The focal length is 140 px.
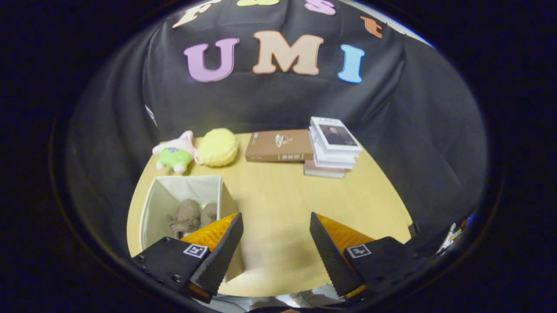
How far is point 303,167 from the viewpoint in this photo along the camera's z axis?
0.553 meters

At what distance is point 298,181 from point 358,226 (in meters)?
0.283

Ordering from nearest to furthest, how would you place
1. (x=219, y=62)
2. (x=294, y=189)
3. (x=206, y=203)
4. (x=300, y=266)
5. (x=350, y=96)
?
(x=300, y=266) < (x=206, y=203) < (x=294, y=189) < (x=219, y=62) < (x=350, y=96)

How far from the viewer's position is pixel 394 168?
0.873 m

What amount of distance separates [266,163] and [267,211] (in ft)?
0.778

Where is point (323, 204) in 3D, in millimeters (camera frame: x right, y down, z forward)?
(149, 179, 428)

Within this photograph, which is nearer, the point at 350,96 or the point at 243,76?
the point at 243,76

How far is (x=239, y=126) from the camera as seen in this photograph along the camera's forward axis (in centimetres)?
86.9

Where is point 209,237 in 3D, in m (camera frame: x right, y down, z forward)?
(-0.055, 0.072, 0.085)

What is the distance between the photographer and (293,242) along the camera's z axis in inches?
12.43

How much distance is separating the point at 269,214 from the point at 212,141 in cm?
37.1

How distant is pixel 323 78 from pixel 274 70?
0.913 feet

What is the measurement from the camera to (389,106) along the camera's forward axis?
782 millimetres

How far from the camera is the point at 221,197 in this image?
26.4 centimetres

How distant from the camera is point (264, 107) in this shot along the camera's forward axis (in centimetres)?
79.2

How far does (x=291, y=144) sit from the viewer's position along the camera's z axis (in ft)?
1.866

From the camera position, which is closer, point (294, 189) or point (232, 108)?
point (294, 189)

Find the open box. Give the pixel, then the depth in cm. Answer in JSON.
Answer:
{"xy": [163, 195], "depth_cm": 29.4}
